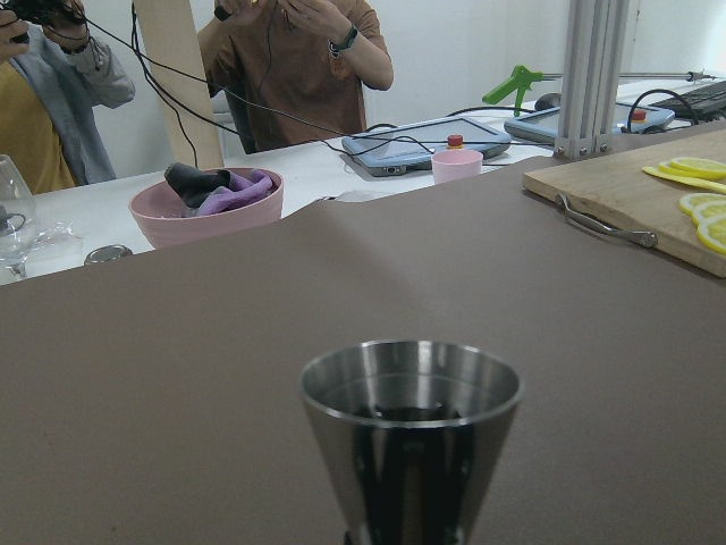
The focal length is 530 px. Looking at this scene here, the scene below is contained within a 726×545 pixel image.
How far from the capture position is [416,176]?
97.0 centimetres

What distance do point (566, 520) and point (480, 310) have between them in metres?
0.170

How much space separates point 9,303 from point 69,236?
1.274ft

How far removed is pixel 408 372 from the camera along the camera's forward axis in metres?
0.189

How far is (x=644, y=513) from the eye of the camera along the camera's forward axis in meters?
0.228

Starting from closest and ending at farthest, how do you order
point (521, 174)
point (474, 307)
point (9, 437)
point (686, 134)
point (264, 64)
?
point (9, 437) < point (474, 307) < point (521, 174) < point (686, 134) < point (264, 64)

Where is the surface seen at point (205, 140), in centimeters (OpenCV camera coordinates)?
(-31.3, -26.9, 104.9)

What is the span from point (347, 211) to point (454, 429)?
436 millimetres

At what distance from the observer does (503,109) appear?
1.344 meters

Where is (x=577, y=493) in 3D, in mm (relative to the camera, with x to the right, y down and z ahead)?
(98, 99, 240)

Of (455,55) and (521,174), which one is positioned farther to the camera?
(455,55)

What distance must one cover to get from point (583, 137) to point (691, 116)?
711mm

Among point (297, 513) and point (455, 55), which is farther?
point (455, 55)

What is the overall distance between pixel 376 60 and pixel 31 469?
128.3 centimetres

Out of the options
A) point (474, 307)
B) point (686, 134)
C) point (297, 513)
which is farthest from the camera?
point (686, 134)

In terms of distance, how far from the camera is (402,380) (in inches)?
7.35

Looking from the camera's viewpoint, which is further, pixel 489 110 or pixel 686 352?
pixel 489 110

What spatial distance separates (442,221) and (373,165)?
1.569 feet

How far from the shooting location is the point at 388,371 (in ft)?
0.617

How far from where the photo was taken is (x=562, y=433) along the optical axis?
27.1 centimetres

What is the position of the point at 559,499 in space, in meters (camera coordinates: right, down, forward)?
(0.089, 0.101, 0.238)

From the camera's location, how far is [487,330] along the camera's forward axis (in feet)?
1.165

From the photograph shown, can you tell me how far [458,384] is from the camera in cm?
18.9
